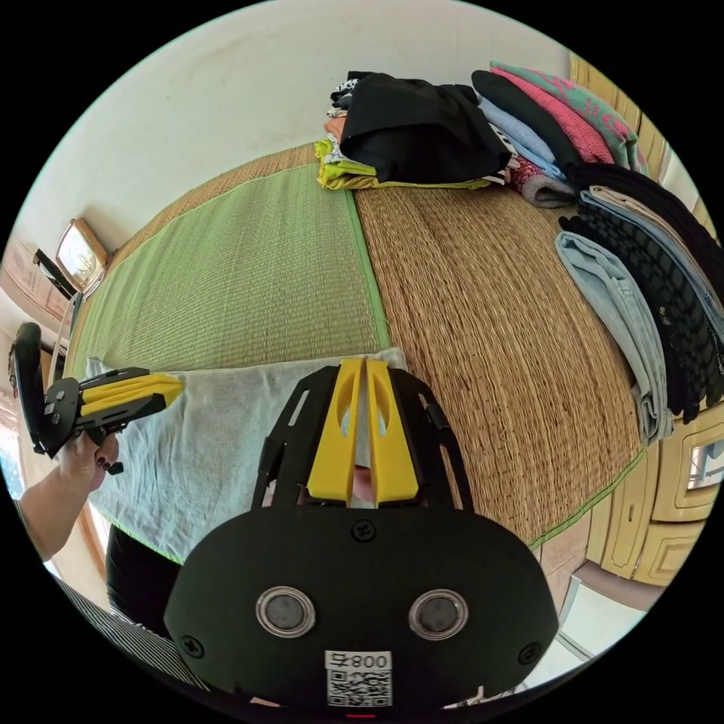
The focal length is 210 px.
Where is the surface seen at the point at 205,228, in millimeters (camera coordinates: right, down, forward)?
(-356, -314, 329)

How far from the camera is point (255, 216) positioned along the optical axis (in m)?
0.31

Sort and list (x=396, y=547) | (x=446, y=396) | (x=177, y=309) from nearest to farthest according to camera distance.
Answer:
1. (x=396, y=547)
2. (x=446, y=396)
3. (x=177, y=309)

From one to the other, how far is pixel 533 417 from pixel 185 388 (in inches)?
15.86

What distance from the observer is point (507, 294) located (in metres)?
0.22

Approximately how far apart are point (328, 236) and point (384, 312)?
0.511ft

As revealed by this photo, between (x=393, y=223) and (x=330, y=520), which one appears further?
(x=393, y=223)

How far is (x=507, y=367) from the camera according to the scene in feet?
0.64

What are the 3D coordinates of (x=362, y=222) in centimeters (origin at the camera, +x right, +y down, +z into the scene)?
(-0.3, -22.4, 27.9)

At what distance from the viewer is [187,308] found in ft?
0.86

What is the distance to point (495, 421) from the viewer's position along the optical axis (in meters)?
0.18

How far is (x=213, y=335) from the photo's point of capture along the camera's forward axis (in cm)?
23.8

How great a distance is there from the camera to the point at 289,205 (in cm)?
30.9

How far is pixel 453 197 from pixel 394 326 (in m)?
0.30

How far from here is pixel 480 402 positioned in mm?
185

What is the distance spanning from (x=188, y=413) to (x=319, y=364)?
17.7cm

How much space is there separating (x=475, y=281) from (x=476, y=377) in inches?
4.94

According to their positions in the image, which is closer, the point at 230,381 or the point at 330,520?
the point at 330,520

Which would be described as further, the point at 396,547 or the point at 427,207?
the point at 427,207

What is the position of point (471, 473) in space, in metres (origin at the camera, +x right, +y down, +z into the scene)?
(0.098, 0.096, 0.165)

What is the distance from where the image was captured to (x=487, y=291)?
8.83 inches

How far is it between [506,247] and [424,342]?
0.22m

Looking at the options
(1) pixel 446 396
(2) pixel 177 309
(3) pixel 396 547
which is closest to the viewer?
(3) pixel 396 547
